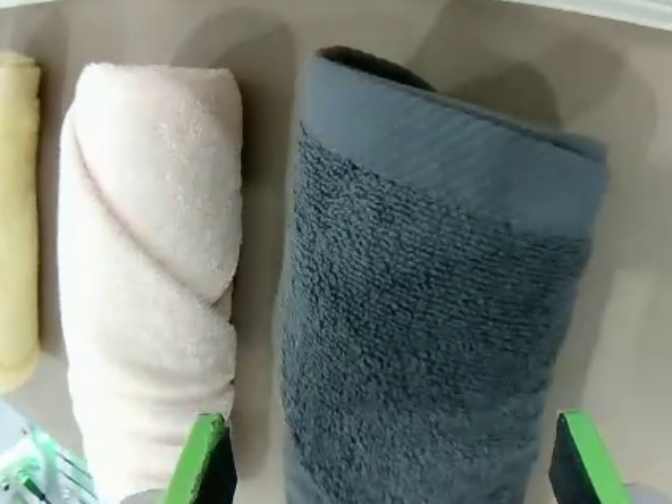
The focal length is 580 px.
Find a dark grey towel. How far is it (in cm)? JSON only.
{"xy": [420, 286], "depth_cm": 14.3}
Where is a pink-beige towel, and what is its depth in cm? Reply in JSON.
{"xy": [152, 301], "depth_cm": 20.7}
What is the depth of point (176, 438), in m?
0.232
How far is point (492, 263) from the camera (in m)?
0.139
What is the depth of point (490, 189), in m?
0.134
